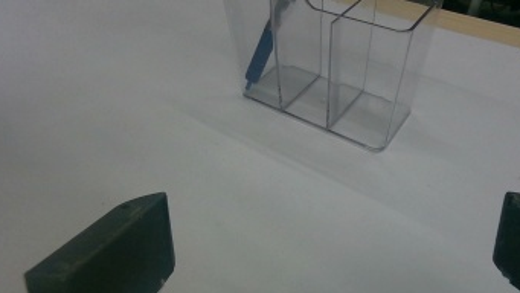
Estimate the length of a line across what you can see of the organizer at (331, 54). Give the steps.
True size ≈ 12.8 cm
Edge pixels: (243, 75), (417, 75)
Size in pixels = 417 − 243 = 174 px
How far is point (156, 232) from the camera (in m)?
0.08
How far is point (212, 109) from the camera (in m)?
0.26
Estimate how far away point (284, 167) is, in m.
0.22
